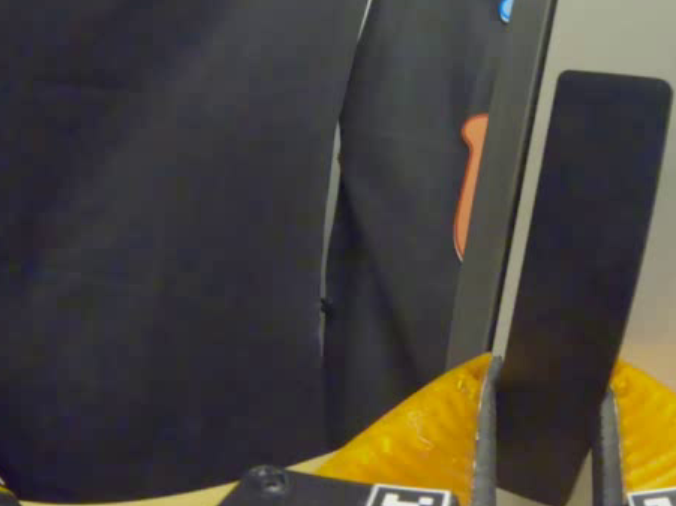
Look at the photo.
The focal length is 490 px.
Which one is closer to the lens, point (603,205) or point (430,291), in this image?
Answer:
Point (603,205).
What's the spatial distance between point (484,33) and point (603,205) in mm?
Answer:
702 mm.
So how far away from us is point (258,130) in this picture in mm?
Answer:
747 mm.
what is distance of point (624,41) to the camera
Measure in mm.
Answer:
110 mm.
